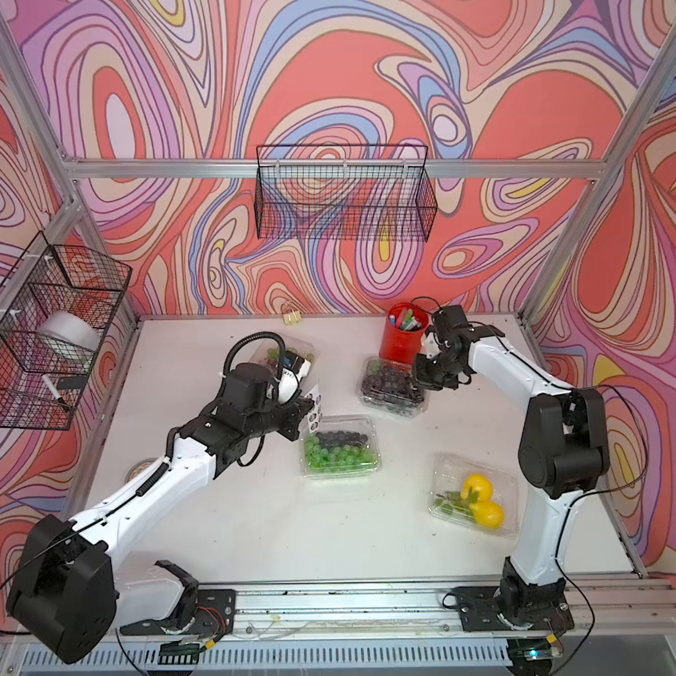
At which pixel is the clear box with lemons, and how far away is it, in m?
(460, 494), 0.849 m
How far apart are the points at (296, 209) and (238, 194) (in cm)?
14.3
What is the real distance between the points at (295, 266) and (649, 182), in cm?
79.0
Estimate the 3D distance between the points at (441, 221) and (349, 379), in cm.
46.5
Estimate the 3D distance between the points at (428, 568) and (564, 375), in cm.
63.8
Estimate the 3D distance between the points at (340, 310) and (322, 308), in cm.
5.6
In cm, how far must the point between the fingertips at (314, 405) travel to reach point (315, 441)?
15.3
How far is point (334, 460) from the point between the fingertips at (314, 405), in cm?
15.6
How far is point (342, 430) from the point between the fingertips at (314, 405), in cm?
18.3
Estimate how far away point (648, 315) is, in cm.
81.1
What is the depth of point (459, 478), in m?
0.91
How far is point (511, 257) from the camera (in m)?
1.12
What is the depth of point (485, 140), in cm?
89.0
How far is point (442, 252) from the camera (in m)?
1.11
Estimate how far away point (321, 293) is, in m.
1.21
